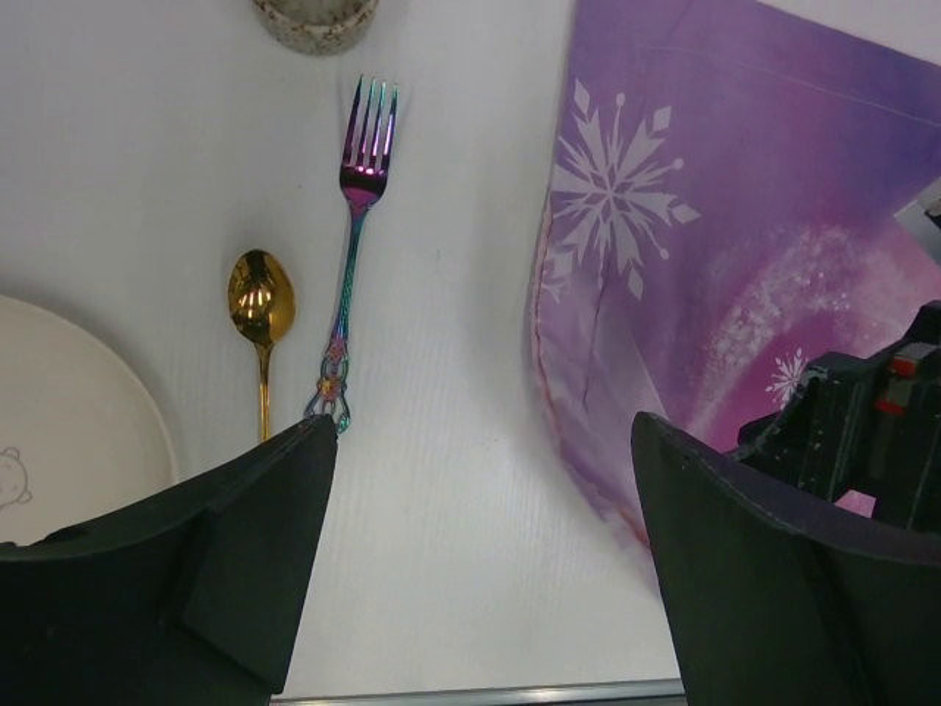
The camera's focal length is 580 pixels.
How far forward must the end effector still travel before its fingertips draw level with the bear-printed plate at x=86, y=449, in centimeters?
Roughly 7.0 cm.
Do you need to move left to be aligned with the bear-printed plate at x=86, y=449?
Yes.
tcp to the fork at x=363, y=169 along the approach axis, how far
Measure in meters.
Roughly 0.204 m.
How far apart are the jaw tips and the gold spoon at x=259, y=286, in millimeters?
Roughly 194 mm.
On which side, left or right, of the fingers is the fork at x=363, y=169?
Left.
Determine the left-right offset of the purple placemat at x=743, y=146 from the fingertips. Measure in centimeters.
17.2 cm right.
